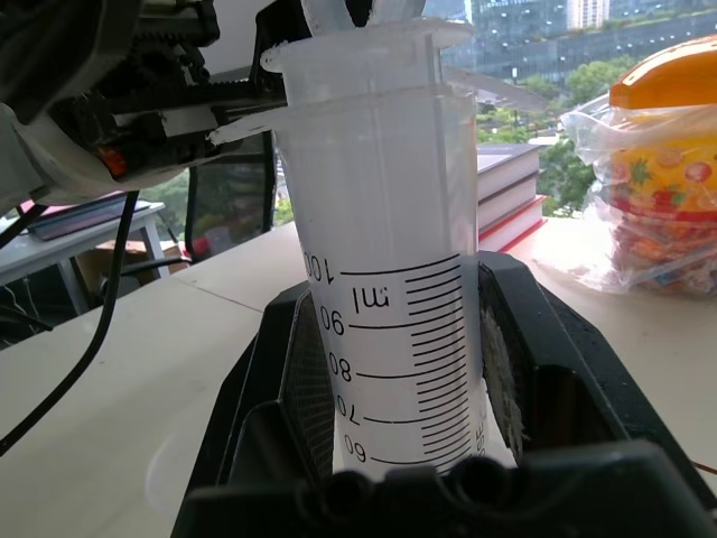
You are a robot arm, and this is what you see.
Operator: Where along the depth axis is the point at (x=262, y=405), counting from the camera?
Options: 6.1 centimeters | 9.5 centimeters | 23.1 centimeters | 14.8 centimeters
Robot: 6.1 centimeters
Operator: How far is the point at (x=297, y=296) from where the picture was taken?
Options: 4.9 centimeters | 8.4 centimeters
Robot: 8.4 centimeters
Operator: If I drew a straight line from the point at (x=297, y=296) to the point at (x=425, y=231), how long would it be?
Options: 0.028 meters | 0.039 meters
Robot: 0.028 meters
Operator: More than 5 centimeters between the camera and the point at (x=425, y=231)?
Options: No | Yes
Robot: Yes
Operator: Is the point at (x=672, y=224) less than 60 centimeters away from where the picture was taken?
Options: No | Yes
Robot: Yes
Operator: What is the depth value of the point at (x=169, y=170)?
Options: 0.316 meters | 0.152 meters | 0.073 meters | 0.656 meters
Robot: 0.152 meters
